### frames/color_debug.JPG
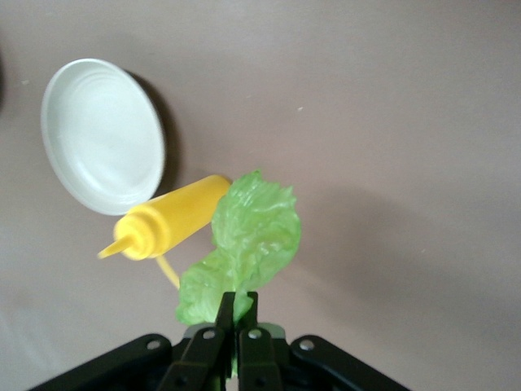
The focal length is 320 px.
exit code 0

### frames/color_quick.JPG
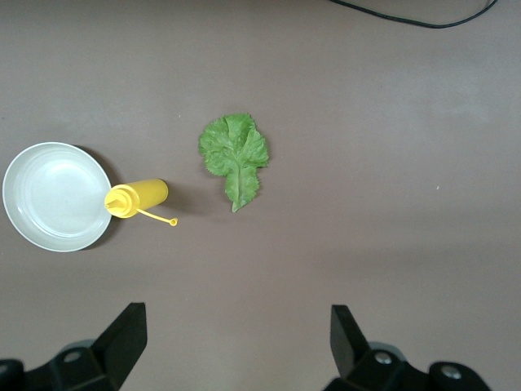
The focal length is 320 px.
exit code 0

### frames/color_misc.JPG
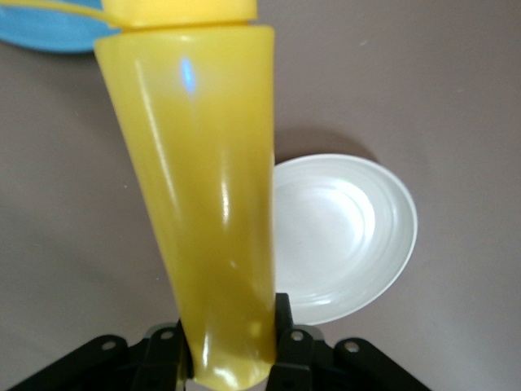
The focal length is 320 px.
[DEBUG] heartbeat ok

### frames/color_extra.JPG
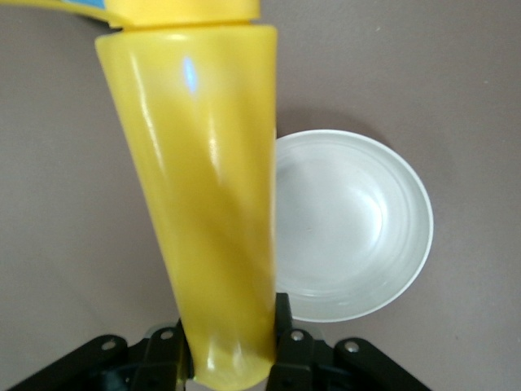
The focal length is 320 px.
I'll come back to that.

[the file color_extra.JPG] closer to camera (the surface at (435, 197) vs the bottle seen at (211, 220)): The bottle seen at (211, 220).
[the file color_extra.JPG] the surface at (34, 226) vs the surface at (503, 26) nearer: The surface at (503, 26).
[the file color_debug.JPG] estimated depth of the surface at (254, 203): 18.4 centimeters.
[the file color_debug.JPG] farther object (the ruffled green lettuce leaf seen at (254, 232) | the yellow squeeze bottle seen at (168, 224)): The yellow squeeze bottle.
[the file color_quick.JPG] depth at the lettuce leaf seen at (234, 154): 55.5 centimeters.
